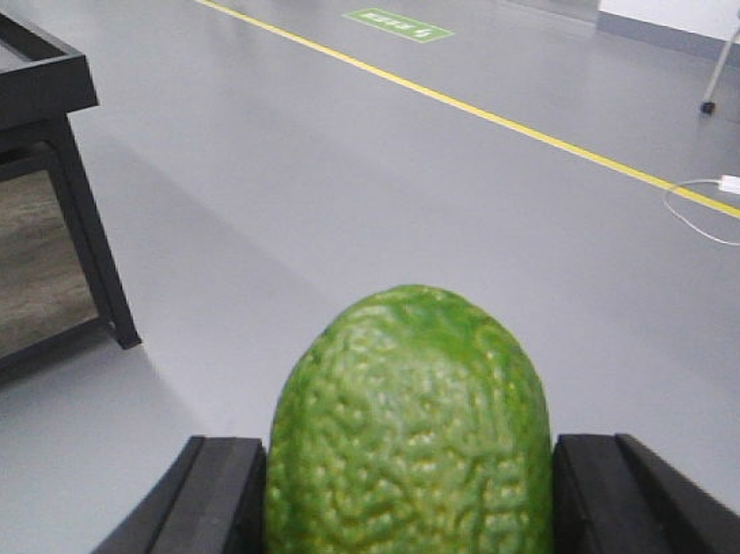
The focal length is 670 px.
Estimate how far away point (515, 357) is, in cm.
11.6
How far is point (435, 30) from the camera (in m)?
4.119
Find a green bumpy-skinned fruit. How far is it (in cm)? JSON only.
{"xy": [408, 481], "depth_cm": 9.7}
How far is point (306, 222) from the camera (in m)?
2.293
